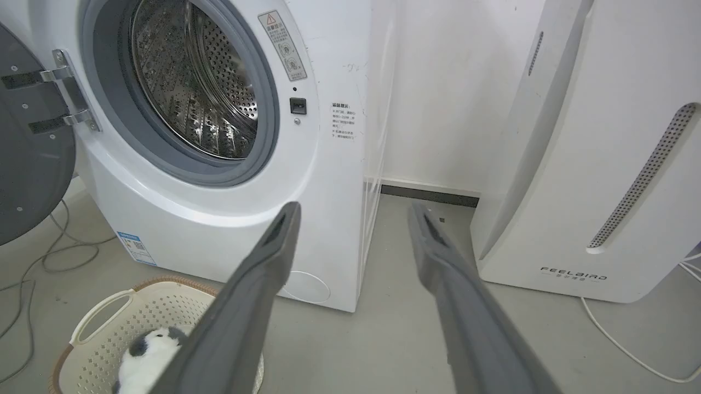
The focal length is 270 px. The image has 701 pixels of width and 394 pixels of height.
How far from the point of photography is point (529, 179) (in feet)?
1.78

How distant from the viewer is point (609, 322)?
614 millimetres

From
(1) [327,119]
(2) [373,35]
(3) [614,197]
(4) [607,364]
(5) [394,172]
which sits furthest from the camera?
(5) [394,172]

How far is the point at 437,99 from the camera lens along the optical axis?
79.8 centimetres

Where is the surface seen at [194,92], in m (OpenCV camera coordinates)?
(-0.358, -0.237, 0.619)

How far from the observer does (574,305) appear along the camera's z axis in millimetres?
655

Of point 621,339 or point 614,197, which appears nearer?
point 614,197

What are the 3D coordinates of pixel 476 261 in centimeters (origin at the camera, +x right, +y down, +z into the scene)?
(34.4, 17.9, 72.2)

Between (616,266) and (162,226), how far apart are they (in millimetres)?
995

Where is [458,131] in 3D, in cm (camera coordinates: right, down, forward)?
(33.9, -19.8, 83.5)

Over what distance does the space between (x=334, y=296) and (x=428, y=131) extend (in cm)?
57.9

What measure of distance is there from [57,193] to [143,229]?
0.17 m

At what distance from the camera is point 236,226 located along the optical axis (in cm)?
52.1

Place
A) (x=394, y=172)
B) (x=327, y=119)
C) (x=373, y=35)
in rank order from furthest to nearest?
(x=394, y=172)
(x=327, y=119)
(x=373, y=35)

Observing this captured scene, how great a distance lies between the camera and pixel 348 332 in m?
0.60

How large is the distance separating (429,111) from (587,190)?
1.530 ft

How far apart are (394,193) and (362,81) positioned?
75.4 centimetres

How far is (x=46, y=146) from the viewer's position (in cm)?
43.6

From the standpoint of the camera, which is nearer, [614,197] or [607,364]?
[614,197]

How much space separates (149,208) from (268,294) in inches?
24.32

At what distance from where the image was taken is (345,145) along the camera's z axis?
0.37 metres

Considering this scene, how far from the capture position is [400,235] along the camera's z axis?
2.832 feet

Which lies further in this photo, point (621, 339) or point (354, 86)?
point (621, 339)
